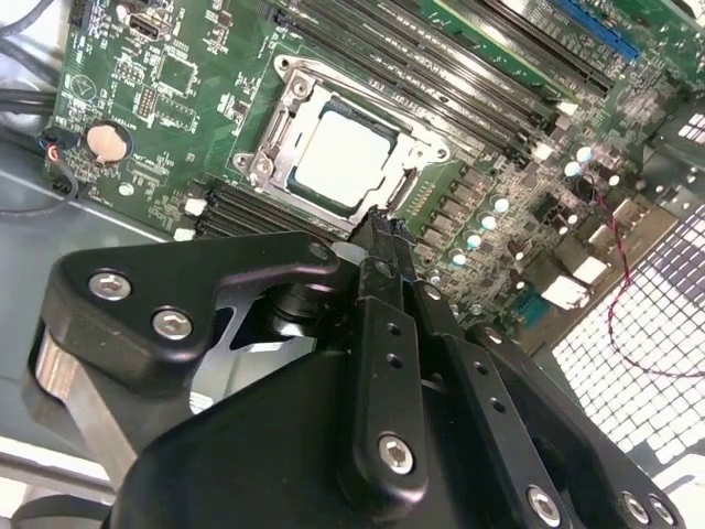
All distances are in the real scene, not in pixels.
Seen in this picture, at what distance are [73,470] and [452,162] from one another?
0.706 ft

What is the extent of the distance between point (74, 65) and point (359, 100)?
0.14 m

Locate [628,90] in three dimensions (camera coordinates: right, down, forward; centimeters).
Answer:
(14.3, -8.8, 22.1)

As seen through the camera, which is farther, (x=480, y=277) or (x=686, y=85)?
(x=480, y=277)

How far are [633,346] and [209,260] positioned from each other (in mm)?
218

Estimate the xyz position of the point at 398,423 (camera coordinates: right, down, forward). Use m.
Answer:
(0.007, 0.025, 0.068)

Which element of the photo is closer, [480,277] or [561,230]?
[561,230]

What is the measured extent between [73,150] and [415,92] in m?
0.19

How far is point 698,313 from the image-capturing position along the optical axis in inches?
7.67

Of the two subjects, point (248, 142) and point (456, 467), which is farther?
point (248, 142)

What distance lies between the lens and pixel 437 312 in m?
0.12

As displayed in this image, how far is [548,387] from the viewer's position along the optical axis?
0.338 ft

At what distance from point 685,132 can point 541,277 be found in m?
0.10

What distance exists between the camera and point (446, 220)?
253 mm

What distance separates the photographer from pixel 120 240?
0.24 metres

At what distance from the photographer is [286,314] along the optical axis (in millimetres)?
107

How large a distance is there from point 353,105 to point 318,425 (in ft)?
0.60

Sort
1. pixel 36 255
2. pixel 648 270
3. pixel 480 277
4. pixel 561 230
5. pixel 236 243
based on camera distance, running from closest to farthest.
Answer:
pixel 236 243 → pixel 36 255 → pixel 648 270 → pixel 561 230 → pixel 480 277

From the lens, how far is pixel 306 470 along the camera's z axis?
0.203 feet

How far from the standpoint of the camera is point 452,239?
26.6cm

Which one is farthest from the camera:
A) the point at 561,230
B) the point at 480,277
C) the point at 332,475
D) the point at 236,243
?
the point at 480,277

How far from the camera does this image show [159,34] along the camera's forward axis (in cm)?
19.8

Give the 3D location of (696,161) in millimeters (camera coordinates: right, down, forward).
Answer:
(167, -49, 208)
